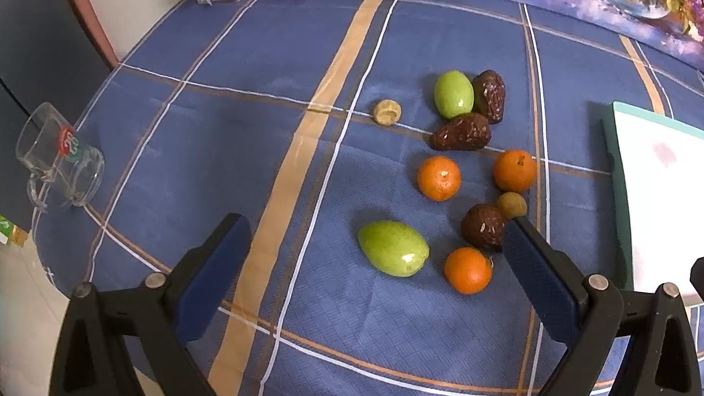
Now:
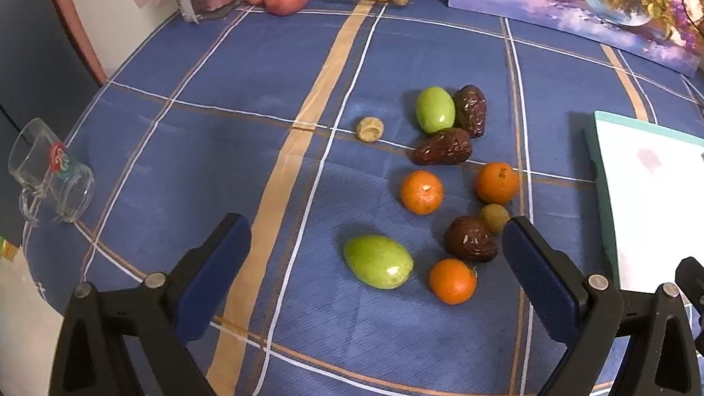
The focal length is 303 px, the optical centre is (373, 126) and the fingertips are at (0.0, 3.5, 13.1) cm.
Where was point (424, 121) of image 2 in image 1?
[442, 105]
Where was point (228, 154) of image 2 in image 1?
[241, 136]
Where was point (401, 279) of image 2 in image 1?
[416, 267]
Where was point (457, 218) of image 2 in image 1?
[475, 205]
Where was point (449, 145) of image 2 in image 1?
[468, 131]
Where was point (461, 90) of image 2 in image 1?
[480, 75]
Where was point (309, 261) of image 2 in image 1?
[322, 244]
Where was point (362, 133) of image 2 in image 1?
[379, 116]
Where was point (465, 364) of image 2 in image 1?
[476, 354]
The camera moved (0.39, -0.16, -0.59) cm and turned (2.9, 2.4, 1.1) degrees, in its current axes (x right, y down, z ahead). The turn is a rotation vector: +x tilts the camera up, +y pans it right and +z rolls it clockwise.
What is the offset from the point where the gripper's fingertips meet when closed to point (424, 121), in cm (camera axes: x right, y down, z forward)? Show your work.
Same point in image 1: (442, 105)
Lens distortion: small
Without the rotation = (442, 105) rotated by (-2.9, -2.4, -1.1) degrees = (428, 119)
Parallax in x = 428 − 424 = 4 px, too small to triangulate
Estimated depth ≈ 29.1 cm
Right of the camera = (x − centre x) × depth / focal length = (424 − 373) × 29.1 / 303 = 4.9 cm
Down from the camera = (y − centre y) × depth / focal length = (121 − 126) × 29.1 / 303 = -0.5 cm
From the fingertips = (right, down, depth) − fingertips = (4.9, -0.5, 29.1) − (0.0, 3.5, 13.1) = (4.9, -4.0, 16.0) cm
Is that point where the fingertips would close? no
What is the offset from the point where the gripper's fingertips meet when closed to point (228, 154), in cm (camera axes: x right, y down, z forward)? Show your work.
Same point in image 1: (241, 136)
Lens distortion: small
Without the rotation = (241, 136) rotated by (-2.9, -2.4, -1.1) degrees = (226, 154)
Parallax in x = 226 − 228 = -2 px, too small to triangulate
Estimated depth ≈ 29.1 cm
Right of the camera ≈ -15.2 cm
Down from the camera ≈ 2.9 cm
From the fingertips = (right, down, depth) − fingertips = (-15.2, 2.9, 29.1) − (0.0, 3.5, 13.1) = (-15.2, -0.6, 16.0) cm
Is that point where the fingertips would close? no
